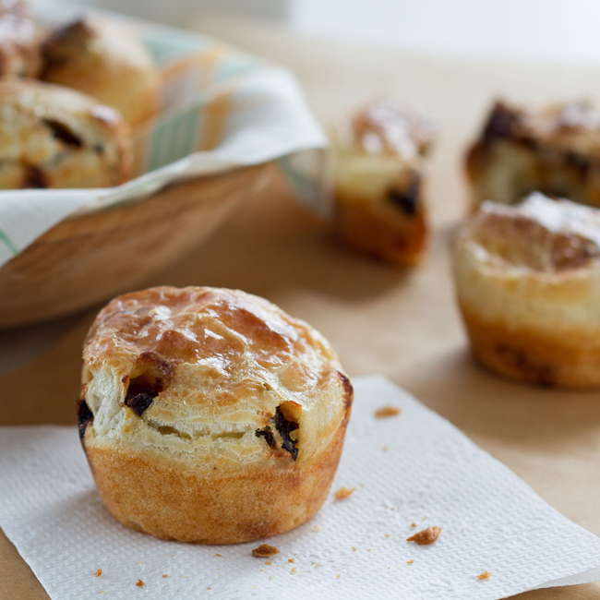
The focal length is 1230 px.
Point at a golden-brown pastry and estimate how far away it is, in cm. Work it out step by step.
Location: (210, 414)
Edge pixels: (84, 350), (331, 477)
Apparent span = √((331 − 84)² + (477 − 350)²) = 278 px
Actual span ≈ 7.3 cm
Depth = focal length × actual span ÷ apparent span = 1230 × 7.3 ÷ 278 = 32.3 cm
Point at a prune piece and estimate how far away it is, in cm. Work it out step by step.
Location: (286, 432)
Edge pixels: (277, 407), (296, 458)
Apparent span = √((296 − 277)² + (458 − 407)²) = 54 px
Actual span ≈ 1.4 cm
Depth = focal length × actual span ÷ apparent span = 1230 × 1.4 ÷ 54 = 31.9 cm
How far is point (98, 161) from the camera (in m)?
0.41
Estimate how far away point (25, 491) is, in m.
0.34
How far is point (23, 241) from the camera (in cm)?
35.3
